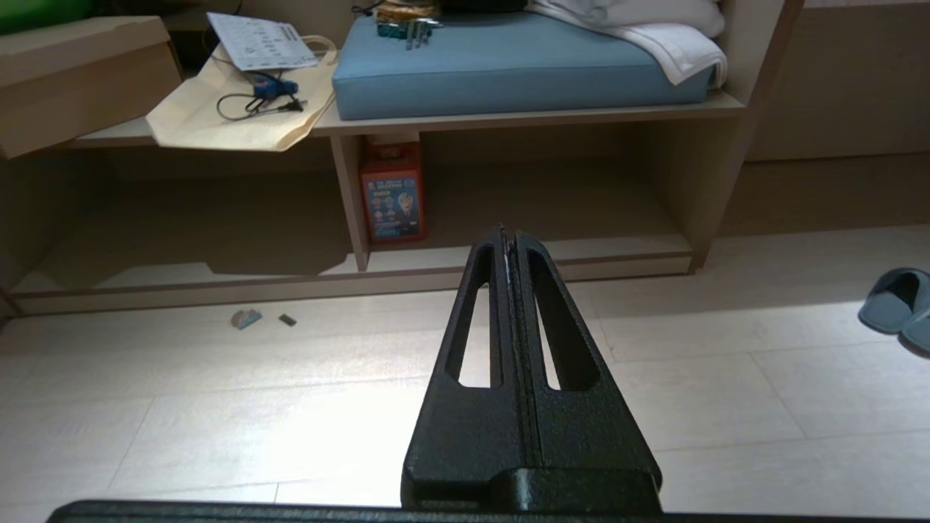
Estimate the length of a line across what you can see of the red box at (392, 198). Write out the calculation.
Real size ≈ 22.8 cm
Endpoints: (389, 145), (395, 241)
Size in the image = √((395 − 389)² + (241 − 145)²) = 96 px
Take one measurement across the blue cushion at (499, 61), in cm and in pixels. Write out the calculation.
Real size ≈ 56.9 cm
Endpoints: (337, 69), (649, 55)
Size in the image = √((649 − 337)² + (69 − 55)²) = 312 px
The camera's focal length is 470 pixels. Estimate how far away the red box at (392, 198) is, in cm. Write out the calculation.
Depth = focal length × real size / size in the image = 470 × 22.8 / 96 = 111.6 cm
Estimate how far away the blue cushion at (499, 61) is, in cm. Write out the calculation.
Depth = focal length × real size / size in the image = 470 × 56.9 / 312 = 85.7 cm
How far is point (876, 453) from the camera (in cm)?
81.5
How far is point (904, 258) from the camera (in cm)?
119.6
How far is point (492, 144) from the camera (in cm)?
140.6
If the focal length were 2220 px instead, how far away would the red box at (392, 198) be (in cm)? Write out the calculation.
Depth = focal length × real size / size in the image = 2220 × 22.8 / 96 = 527.2 cm
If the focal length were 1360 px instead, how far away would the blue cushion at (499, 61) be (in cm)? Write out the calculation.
Depth = focal length × real size / size in the image = 1360 × 56.9 / 312 = 248.0 cm
